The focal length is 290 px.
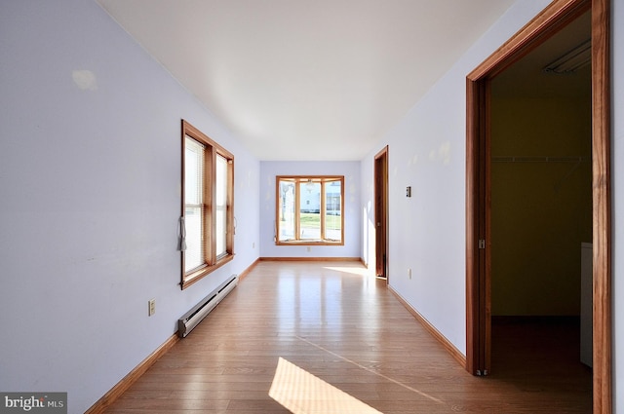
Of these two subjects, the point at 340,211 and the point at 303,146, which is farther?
the point at 340,211

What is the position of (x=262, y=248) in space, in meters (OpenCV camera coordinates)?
(-1.21, 1.03, 7.09)

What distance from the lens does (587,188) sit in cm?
321

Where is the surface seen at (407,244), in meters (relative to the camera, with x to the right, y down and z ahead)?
(1.21, 0.48, 3.67)

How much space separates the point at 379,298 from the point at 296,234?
3591mm

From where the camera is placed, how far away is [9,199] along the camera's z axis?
1247 millimetres

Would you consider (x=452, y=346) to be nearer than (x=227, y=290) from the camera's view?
Yes

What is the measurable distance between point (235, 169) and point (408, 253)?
122 inches

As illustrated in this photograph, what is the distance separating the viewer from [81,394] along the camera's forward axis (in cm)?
160

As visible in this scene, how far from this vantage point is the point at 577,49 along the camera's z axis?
222cm

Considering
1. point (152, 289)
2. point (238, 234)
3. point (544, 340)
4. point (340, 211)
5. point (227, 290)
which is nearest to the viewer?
point (152, 289)

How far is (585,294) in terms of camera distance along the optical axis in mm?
2271

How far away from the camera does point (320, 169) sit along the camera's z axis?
7203 millimetres

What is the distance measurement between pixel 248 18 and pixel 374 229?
439 cm

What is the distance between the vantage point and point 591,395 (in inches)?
76.7

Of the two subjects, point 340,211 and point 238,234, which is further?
point 340,211

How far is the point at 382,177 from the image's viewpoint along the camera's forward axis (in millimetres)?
5473

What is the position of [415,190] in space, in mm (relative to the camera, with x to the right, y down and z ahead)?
(1192, -190, 3324)

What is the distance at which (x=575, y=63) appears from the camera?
242 centimetres

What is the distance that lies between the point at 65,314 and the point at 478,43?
10.2 feet

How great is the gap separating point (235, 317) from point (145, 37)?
281cm

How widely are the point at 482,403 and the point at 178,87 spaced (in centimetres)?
354

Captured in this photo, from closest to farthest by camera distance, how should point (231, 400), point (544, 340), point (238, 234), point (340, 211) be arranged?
point (231, 400) → point (544, 340) → point (238, 234) → point (340, 211)
